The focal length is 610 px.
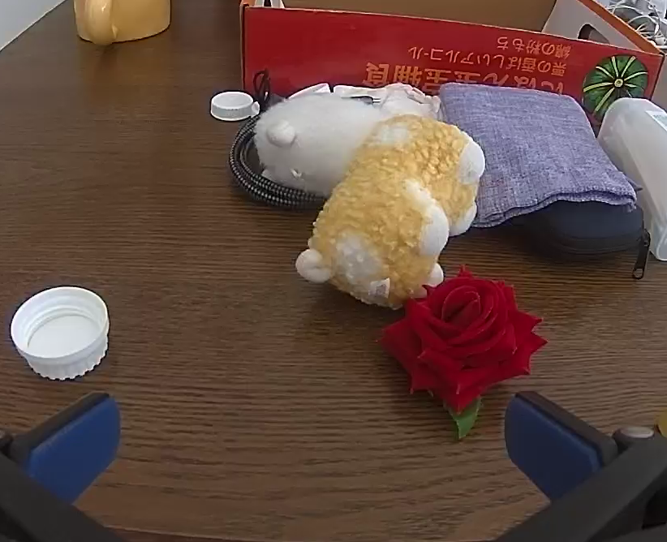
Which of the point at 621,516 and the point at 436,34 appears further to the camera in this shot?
the point at 436,34

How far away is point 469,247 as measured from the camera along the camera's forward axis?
1.013 feet

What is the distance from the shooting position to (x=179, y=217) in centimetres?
31.2

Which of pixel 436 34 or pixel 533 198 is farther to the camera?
pixel 436 34

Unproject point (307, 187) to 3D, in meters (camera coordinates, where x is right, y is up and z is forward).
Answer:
(-0.013, 0.042, 0.304)

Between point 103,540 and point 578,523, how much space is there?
0.060 meters

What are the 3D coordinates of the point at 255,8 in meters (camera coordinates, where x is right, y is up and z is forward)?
(-0.052, 0.177, 0.379)

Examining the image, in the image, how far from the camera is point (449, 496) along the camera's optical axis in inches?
7.88

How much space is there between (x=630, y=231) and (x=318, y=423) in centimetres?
19.0

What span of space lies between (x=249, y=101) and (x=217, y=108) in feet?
0.074

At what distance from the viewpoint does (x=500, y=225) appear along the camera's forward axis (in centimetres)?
32.6

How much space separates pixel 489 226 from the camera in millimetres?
323

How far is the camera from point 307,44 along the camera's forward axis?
0.397m

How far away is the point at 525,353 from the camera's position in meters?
0.226

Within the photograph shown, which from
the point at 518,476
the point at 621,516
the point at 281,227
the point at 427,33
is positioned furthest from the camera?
the point at 427,33

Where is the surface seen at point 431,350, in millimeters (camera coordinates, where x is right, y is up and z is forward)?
(36, -29, 220)

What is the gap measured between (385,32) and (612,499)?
373mm

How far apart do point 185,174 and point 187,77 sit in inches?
5.89

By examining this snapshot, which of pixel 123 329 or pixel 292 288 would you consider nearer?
pixel 123 329

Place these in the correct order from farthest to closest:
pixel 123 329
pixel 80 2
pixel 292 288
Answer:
pixel 80 2 → pixel 292 288 → pixel 123 329

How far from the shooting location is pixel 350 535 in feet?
0.614

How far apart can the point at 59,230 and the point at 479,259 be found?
8.60 inches

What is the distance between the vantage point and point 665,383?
24.5cm
